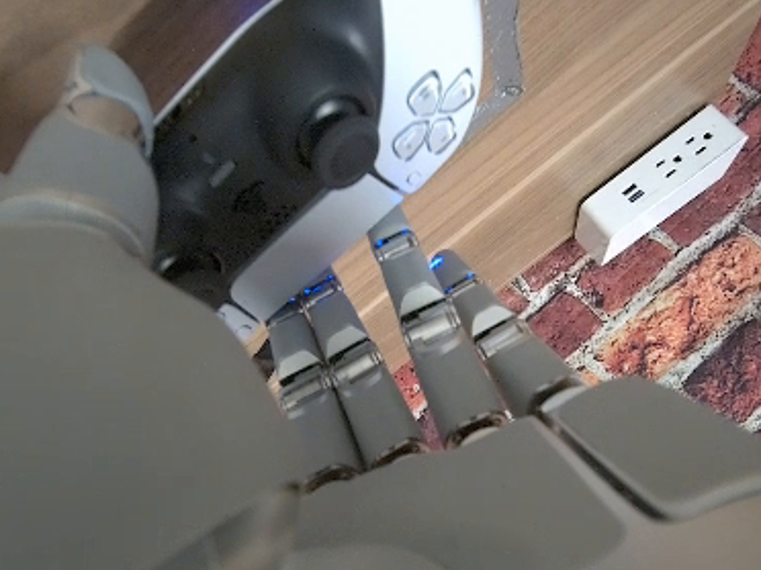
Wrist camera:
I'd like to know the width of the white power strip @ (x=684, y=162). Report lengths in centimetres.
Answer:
6.4 centimeters
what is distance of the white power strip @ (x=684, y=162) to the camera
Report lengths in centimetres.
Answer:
40.8 centimeters
